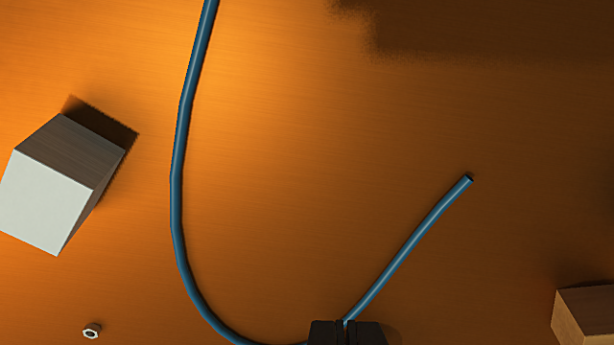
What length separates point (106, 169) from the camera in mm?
201

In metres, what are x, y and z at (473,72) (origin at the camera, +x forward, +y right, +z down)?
(0.191, 0.075, -0.045)

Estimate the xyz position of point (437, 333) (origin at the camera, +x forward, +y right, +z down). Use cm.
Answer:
(28.7, 8.8, 10.9)

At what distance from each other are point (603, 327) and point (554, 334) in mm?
54

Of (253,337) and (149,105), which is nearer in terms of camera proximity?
(149,105)

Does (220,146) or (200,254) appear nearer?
(220,146)

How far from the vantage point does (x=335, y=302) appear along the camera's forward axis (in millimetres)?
274

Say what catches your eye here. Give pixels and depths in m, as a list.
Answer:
- nut (91, 331): 0.290 m
- block (55, 182): 0.186 m

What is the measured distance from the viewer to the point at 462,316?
0.277m

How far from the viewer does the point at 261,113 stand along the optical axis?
20.5 cm

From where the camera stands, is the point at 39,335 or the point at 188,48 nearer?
the point at 188,48

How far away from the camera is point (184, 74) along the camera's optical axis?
0.643ft

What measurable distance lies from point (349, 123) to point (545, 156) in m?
0.100

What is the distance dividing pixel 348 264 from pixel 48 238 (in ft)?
0.524

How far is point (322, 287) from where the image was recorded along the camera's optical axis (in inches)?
10.52

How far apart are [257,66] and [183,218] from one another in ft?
0.331

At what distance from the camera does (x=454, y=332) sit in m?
0.285

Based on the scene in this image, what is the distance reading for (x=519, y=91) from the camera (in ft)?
0.639
